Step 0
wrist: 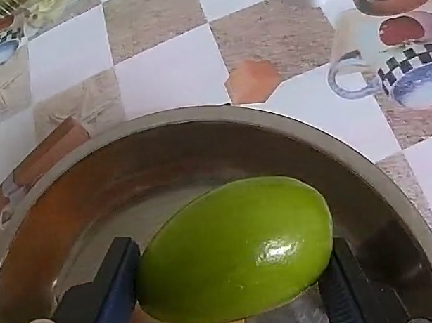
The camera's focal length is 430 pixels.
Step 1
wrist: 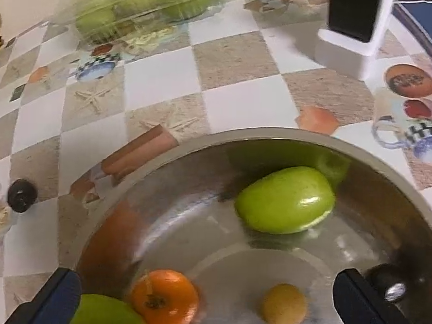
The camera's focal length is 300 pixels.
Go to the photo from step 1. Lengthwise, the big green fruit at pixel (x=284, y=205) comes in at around 5.2cm.
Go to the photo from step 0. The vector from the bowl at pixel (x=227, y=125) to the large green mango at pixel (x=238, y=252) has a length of 10.6cm.
